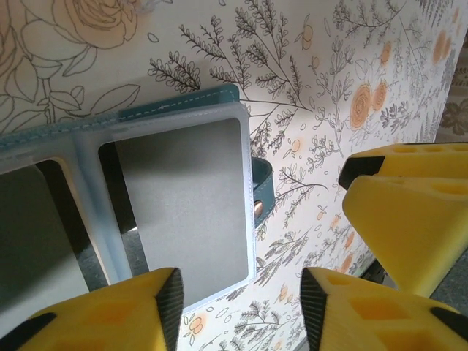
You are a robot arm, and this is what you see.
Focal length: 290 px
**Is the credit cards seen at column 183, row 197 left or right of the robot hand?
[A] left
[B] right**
[A]

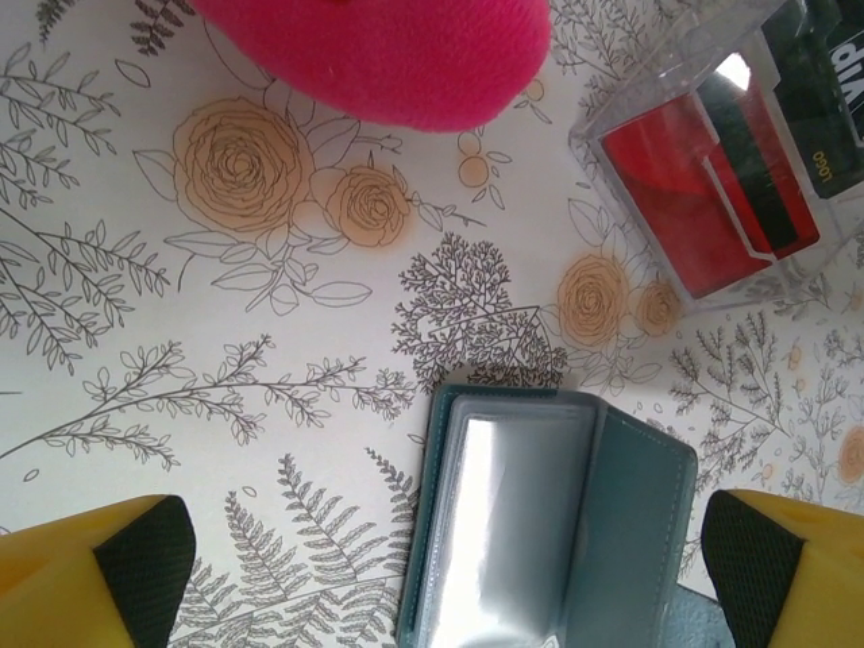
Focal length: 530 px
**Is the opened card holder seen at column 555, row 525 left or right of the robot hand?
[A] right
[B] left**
[A]

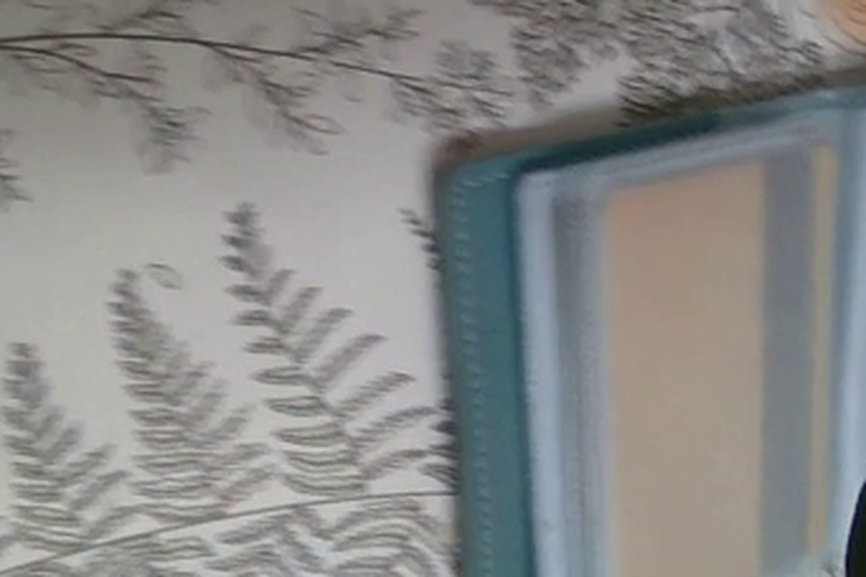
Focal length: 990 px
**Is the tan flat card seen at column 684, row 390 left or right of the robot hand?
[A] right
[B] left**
[A]

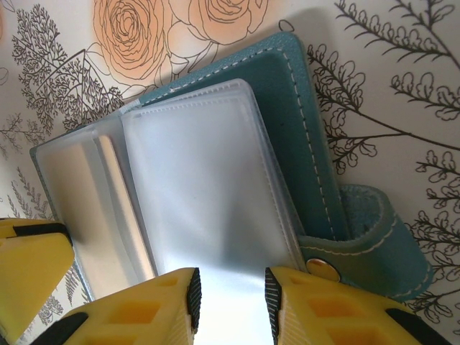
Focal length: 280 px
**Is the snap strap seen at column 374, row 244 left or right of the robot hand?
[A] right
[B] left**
[A]

